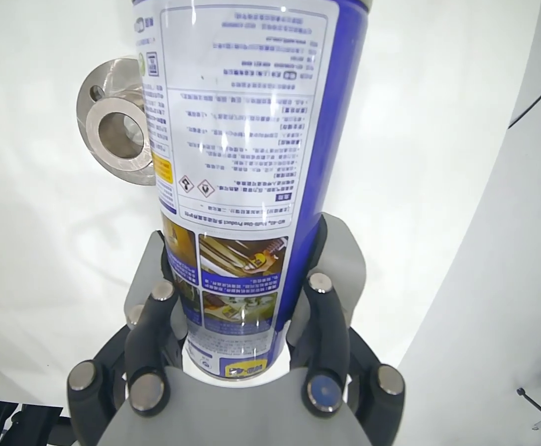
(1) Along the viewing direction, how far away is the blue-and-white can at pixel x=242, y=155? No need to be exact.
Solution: About 2 inches from the camera.
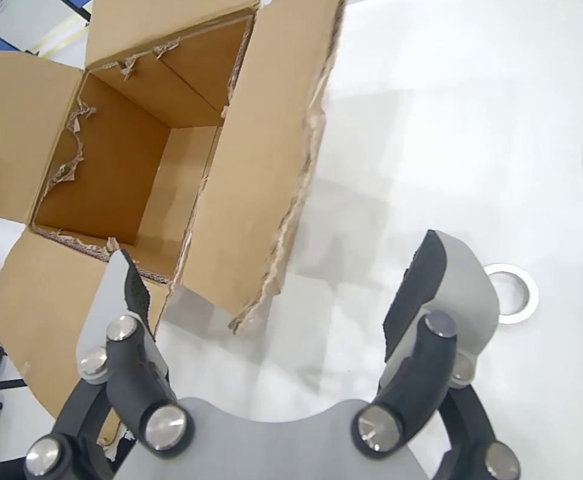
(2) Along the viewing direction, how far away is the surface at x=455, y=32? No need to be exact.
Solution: About 12 inches from the camera.
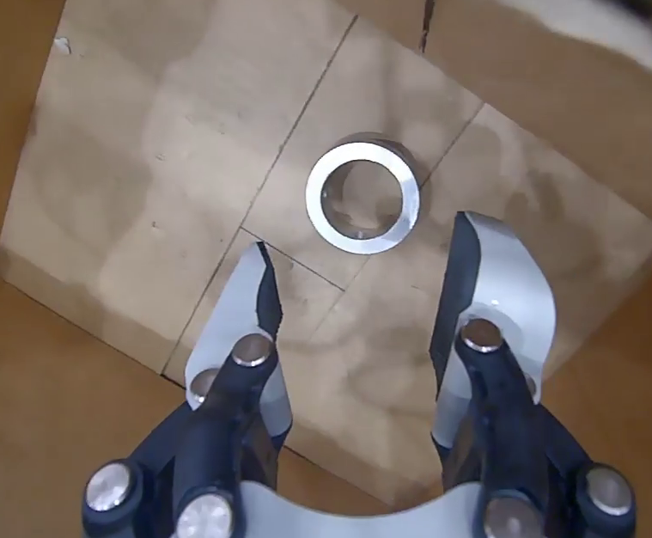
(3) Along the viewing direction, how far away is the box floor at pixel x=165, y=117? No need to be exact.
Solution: About 8 inches from the camera.
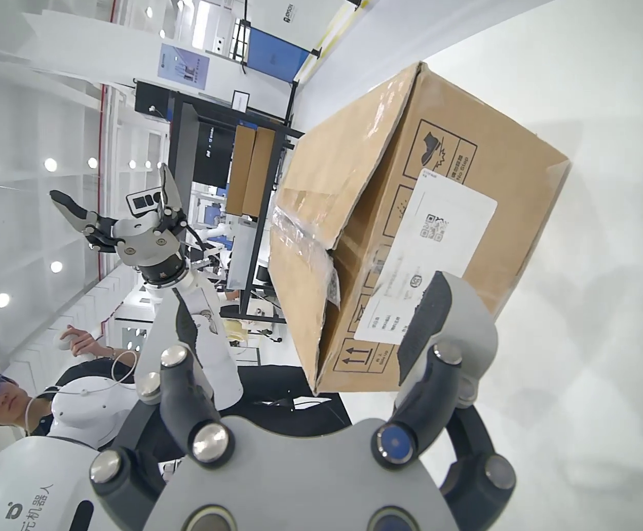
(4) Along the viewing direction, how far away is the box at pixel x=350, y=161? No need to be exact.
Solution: About 7 inches from the camera.
